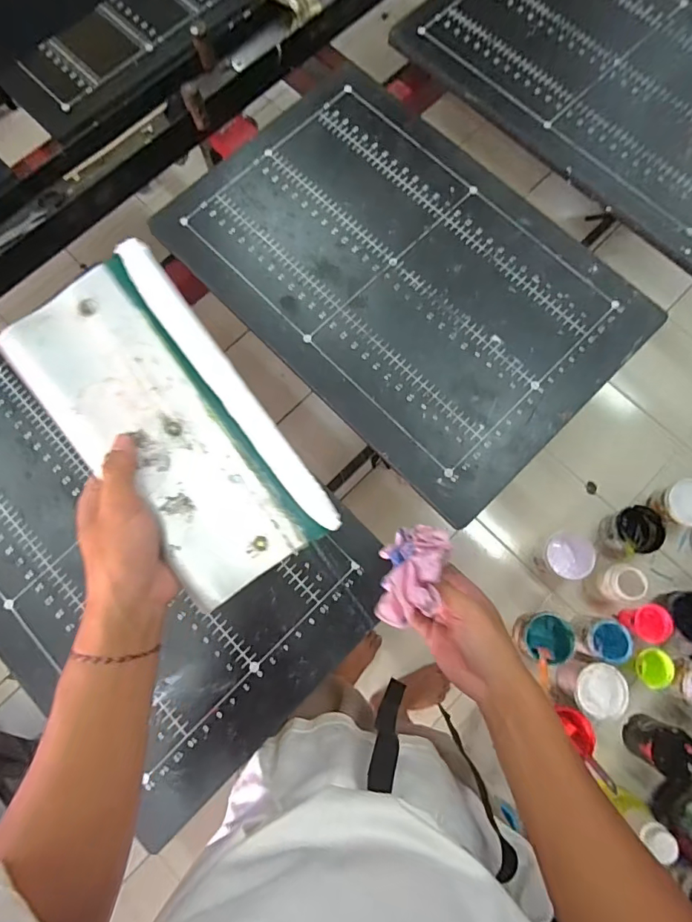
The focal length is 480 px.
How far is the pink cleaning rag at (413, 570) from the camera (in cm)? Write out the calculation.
Edges: (406, 528), (406, 628)
Physical size ≈ 9.5 cm
Size in pixels = 628 - 528 = 100 px
Distance = focal length * physical size / size in pixels = 480 * 9.5 / 100 = 45.6 cm
